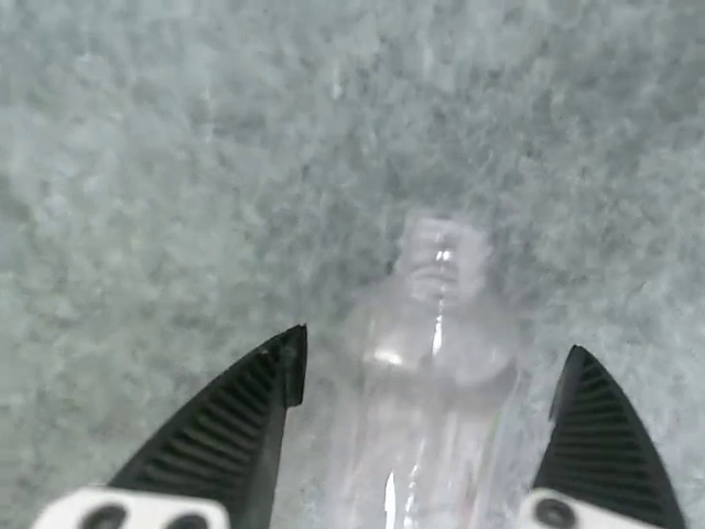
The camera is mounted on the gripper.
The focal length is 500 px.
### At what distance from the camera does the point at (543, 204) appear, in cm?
12.5 cm

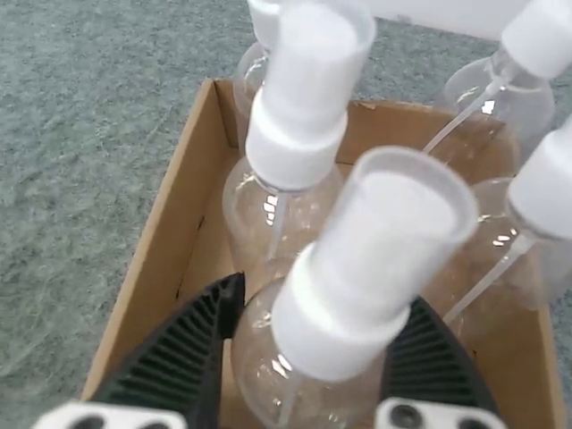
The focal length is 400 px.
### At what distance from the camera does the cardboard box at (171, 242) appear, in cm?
17.7 cm

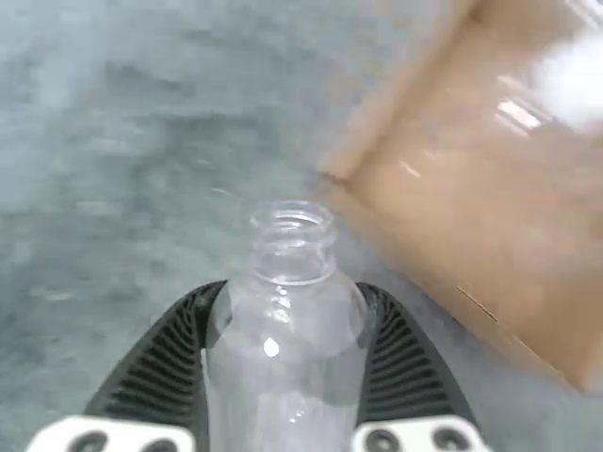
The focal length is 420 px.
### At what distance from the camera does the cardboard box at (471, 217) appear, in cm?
25.3 cm

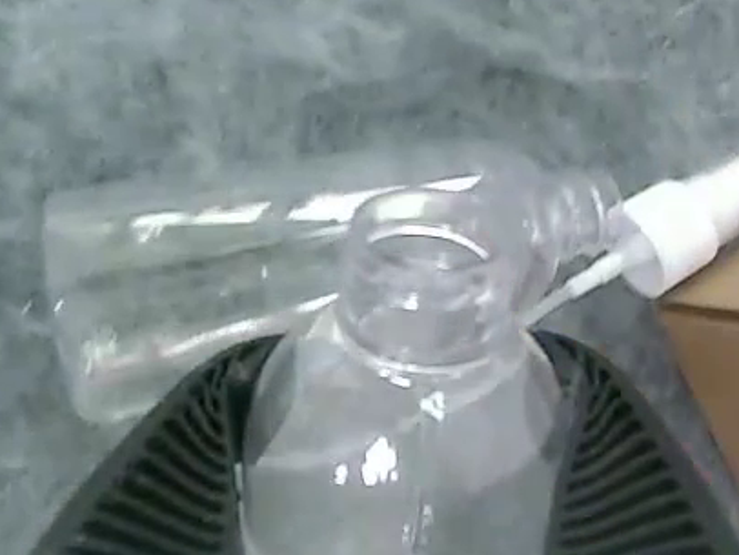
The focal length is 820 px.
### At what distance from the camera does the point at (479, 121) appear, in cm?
19.0 cm

